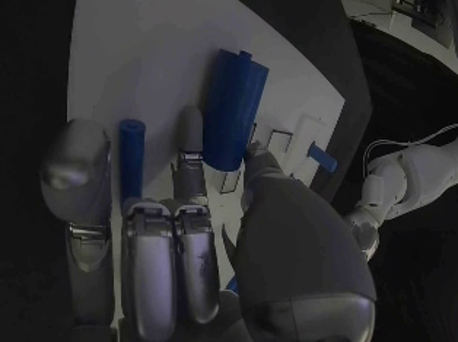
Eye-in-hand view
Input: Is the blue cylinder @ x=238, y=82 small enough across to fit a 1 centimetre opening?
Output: No
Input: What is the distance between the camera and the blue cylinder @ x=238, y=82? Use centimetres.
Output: 10.9
